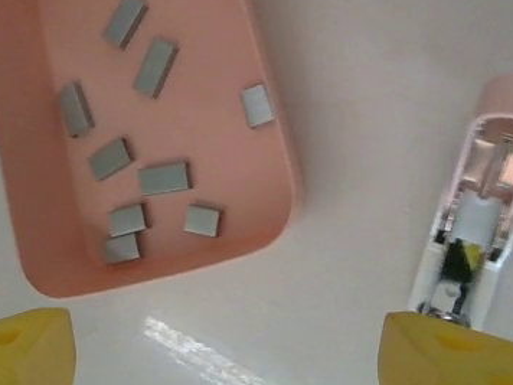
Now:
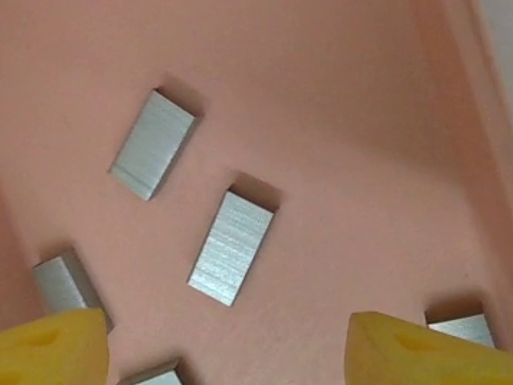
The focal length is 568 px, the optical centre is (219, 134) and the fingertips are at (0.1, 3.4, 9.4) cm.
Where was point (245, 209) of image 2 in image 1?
[161, 46]
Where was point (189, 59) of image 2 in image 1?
out of view
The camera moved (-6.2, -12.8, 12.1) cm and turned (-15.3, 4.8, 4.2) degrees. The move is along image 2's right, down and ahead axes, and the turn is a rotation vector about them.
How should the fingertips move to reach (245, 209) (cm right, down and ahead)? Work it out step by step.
Match in image 1: (161, 46)
Lens distortion: small
With the camera's turn undone = (161, 46) rotated by (15.3, -4.8, -4.2) degrees = (92, -116)
Disparity in y = -116 - 209 = -325 px
Pixels from centre = -116 - 134 = -250 px
Depth = (focal length · move down - pixels from centre · move ahead) / disparity = (568 · (-12.8) - (-250) · 12.1) / (-325) = (-7270.4 - (-3025)) / (-325) = -4245.4 / (-325) = 13.1 cm
Right of the camera = (x - centre x) · depth / focal length = (245 - 219) · 13.1 / 568 = 0.6 cm
Down from the camera = (y - centre y) · depth / focal length = (209 - 134) · 13.1 / 568 = 1.7 cm
From the fingertips = (right, down, depth) - fingertips = (0.6, 1.7, 13.1) - (0.1, 3.4, 9.4) = (0.5, -1.7, 3.7) cm
Between the fingers? no
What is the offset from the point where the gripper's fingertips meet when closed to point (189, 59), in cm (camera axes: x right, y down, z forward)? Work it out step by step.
Match in image 1: out of view, so can't triangulate
Depth ≈ 13.3 cm
Right of the camera = (x - centre x) · depth / focal length = (189 - 219) · 13.3 / 568 = -0.7 cm
Down from the camera = (y - centre y) · depth / focal length = (59 - 134) · 13.3 / 568 = -1.8 cm
From the fingertips = (right, down, depth) - fingertips = (-0.7, -1.8, 13.3) - (0.1, 3.4, 9.4) = (-0.8, -5.2, 3.9) cm
Between the fingers? no
